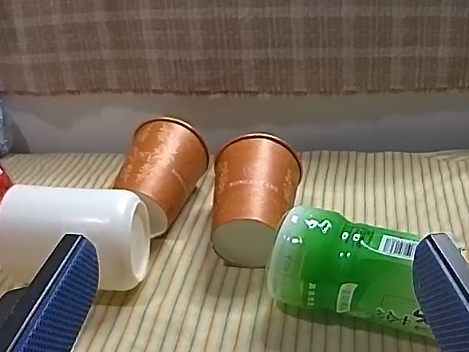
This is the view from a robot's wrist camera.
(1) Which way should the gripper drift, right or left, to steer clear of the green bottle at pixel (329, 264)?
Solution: Left
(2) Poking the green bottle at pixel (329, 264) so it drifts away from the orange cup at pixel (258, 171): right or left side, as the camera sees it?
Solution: Left
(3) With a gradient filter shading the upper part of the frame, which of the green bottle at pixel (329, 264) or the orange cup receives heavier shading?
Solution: The orange cup
